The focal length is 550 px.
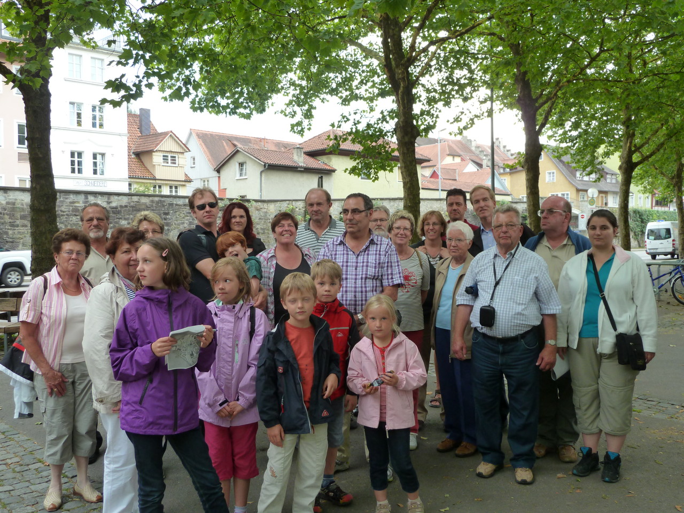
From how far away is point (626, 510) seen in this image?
382 cm

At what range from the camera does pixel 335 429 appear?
4016 millimetres

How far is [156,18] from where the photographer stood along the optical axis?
8352mm

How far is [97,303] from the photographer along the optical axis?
3559 millimetres

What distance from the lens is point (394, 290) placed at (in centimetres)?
463

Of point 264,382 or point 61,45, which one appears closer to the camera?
point 264,382

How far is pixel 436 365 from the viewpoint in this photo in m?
5.43

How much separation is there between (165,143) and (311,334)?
155 feet

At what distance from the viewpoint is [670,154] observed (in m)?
22.9

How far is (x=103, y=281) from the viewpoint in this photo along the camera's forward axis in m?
3.70

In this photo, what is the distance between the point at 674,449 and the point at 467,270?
2453 mm

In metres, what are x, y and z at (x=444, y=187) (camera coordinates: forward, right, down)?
(57.06, 10.59, -7.12)

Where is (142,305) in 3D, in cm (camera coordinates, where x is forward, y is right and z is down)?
(317, -114, 28)

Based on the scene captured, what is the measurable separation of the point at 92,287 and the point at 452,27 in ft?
35.5

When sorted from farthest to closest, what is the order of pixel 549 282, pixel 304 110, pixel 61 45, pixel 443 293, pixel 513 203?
pixel 513 203, pixel 304 110, pixel 61 45, pixel 443 293, pixel 549 282

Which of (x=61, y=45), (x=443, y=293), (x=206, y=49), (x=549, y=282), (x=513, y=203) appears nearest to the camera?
(x=549, y=282)

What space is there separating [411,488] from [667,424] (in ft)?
11.0

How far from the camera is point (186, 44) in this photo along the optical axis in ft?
34.3

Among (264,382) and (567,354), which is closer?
(264,382)

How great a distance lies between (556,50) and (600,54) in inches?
95.7

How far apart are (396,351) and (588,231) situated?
195 centimetres

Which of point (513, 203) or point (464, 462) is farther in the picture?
point (513, 203)

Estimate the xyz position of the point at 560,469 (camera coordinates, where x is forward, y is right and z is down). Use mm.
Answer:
(4547, 1790, 1751)
